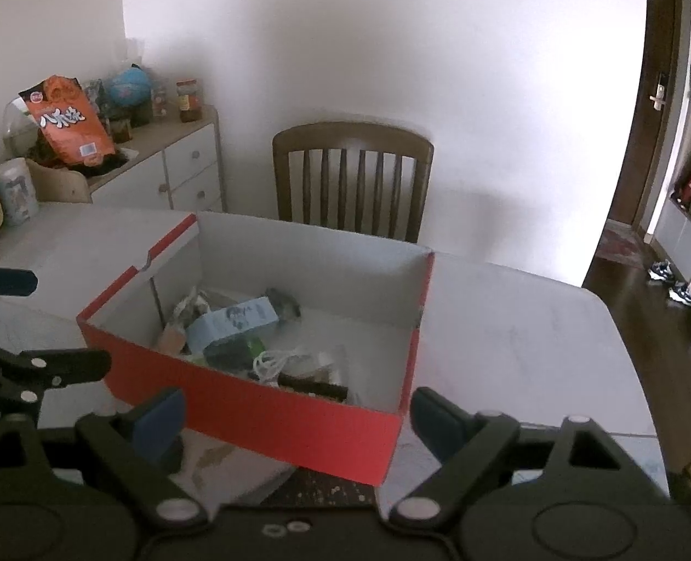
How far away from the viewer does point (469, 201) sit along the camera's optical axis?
1.202m

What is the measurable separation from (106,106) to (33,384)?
1.257 metres

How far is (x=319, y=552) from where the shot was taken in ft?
0.152

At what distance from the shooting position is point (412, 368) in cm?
27.9

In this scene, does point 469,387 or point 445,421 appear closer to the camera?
point 445,421

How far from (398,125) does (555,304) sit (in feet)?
2.559

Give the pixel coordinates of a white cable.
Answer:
(279,361)

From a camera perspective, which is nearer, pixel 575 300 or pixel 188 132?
pixel 575 300

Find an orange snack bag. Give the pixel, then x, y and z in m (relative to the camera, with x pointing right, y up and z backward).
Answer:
(68, 122), at (-0.571, 0.343, -0.668)

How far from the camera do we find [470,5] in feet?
2.857

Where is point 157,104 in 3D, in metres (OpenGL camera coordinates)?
(-0.612, 0.598, -1.172)

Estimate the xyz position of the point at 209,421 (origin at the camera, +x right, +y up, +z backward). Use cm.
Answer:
(-11.2, -11.8, -31.3)

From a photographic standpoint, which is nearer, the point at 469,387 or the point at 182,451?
the point at 182,451

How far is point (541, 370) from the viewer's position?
42.2cm

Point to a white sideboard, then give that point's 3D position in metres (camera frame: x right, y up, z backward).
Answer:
[156,175], at (-0.486, 0.281, -0.958)

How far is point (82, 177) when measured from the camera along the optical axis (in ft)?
2.298

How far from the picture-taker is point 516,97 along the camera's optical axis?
38.81 inches

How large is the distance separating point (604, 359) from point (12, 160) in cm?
112.0

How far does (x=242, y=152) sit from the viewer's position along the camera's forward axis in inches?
50.16

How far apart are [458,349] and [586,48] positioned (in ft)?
3.224
